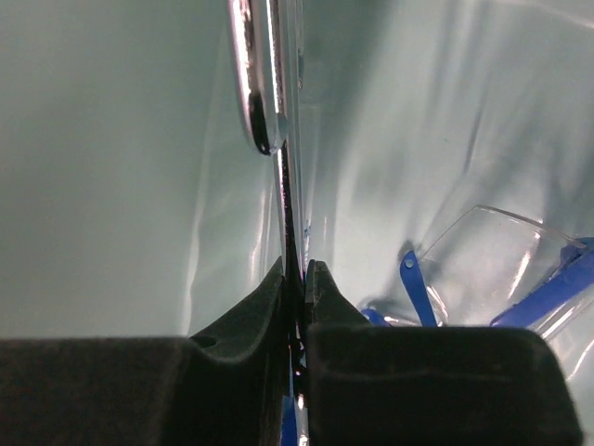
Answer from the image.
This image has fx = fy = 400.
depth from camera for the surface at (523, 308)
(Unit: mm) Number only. 127
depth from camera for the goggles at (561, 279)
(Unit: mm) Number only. 119
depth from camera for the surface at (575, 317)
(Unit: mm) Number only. 159
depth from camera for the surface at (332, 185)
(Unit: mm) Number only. 173
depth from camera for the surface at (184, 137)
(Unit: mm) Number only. 172
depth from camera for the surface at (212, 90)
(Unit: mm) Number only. 160
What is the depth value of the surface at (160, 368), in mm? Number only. 33
